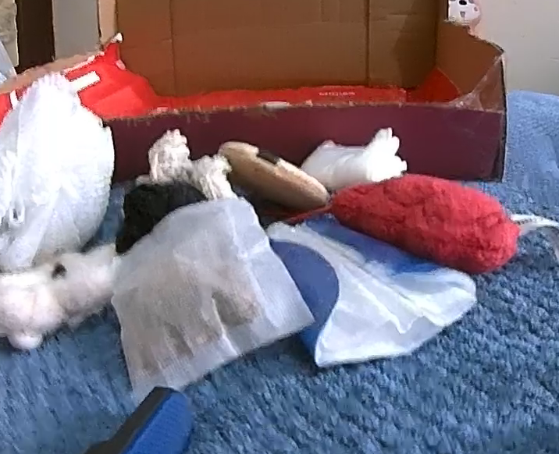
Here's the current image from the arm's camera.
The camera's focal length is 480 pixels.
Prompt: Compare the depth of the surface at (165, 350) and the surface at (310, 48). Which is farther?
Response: The surface at (310, 48)

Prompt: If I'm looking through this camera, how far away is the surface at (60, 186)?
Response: 7.1 in

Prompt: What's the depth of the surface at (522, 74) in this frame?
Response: 49.5 in

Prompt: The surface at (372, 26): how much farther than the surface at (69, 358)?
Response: 12.0 in

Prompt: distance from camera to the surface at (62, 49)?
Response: 63.0 in

